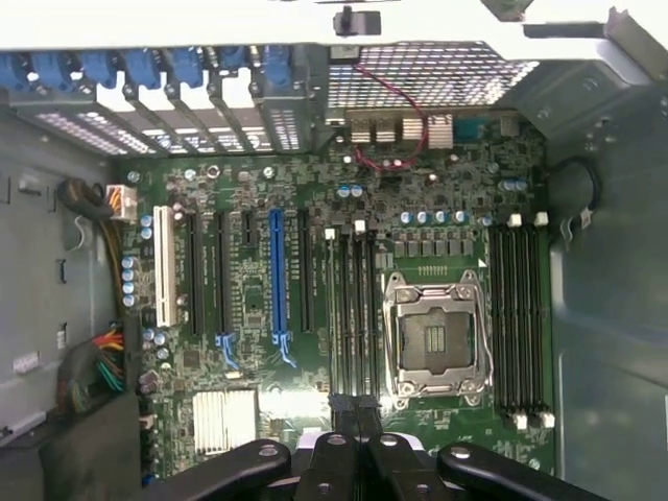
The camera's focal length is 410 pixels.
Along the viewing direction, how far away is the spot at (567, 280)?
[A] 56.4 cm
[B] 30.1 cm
B
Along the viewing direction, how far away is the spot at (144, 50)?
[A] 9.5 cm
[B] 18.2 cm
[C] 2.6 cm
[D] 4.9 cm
B
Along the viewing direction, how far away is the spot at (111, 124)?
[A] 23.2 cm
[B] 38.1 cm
A
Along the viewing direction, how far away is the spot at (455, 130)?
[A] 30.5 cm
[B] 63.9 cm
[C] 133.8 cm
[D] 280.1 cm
A
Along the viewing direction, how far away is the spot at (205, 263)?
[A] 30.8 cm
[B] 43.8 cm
A
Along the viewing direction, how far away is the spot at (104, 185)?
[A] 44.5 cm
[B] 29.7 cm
B
